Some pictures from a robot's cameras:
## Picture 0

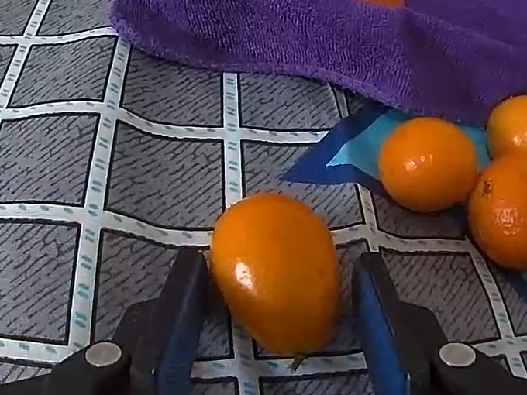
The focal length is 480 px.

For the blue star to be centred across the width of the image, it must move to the left.
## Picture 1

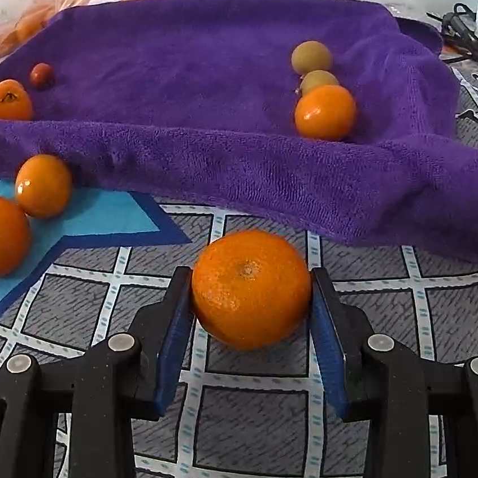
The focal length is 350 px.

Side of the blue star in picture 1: left.
